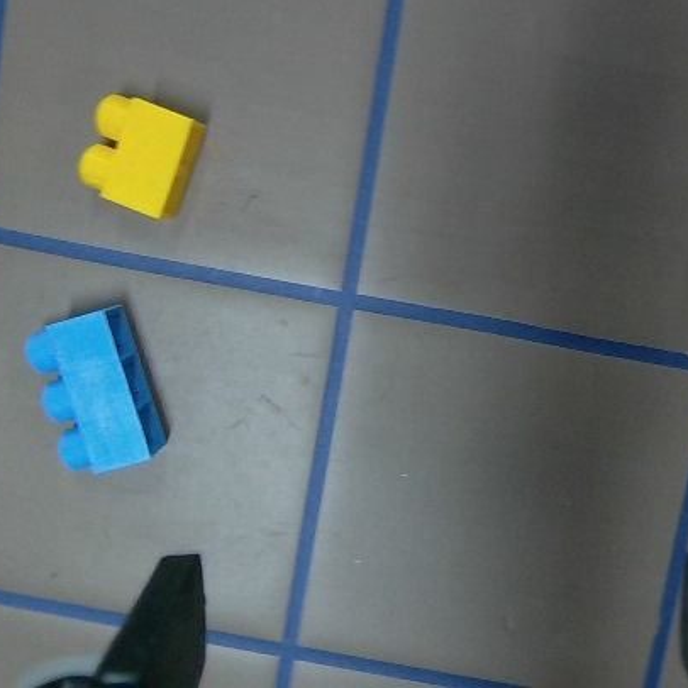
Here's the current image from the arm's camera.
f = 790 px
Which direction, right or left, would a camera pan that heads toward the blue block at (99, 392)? left
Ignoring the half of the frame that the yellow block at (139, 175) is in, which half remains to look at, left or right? right
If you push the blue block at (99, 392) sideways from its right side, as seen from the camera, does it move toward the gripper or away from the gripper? away from the gripper
